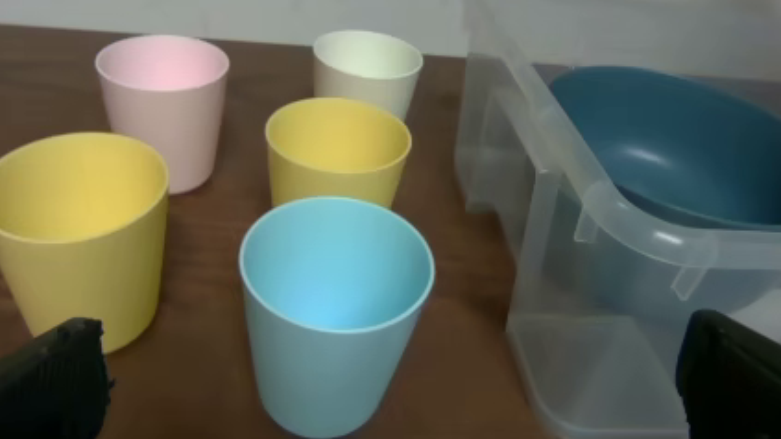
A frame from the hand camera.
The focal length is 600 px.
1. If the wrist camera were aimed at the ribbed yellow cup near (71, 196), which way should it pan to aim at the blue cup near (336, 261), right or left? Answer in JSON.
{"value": "right"}
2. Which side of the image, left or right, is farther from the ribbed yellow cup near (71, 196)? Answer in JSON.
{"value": "right"}
